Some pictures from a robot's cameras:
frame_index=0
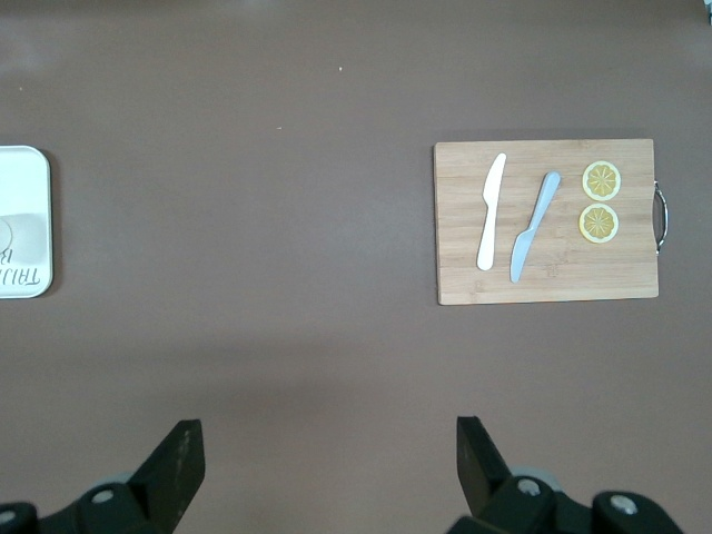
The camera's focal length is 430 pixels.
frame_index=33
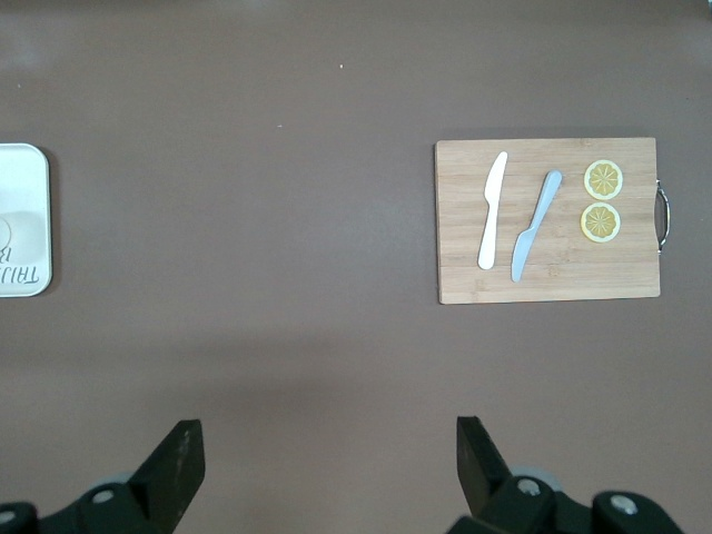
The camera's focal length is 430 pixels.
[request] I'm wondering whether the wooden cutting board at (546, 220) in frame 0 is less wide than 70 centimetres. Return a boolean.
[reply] true
